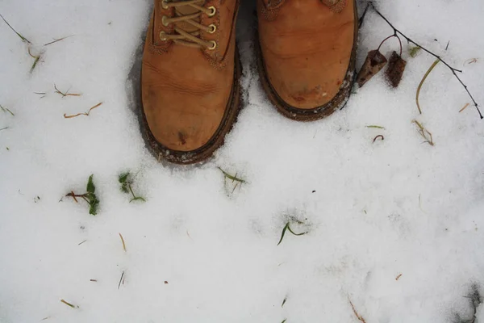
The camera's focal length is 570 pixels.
What's the grasp width for the boot sole at <214, 140>? [mm] Roughly is fine. Spell it out.

one hundred seventeen millimetres

Tell me how far into the scene the small stick at <83, 113> sits, measured from the camera. [mm] Roughly is fine. Spell it out.

six hundred sixty-seven millimetres

What would the small stick at <83, 113> measure tip to tip? [mm] Roughly is fine. Spell it out.

forty-six millimetres

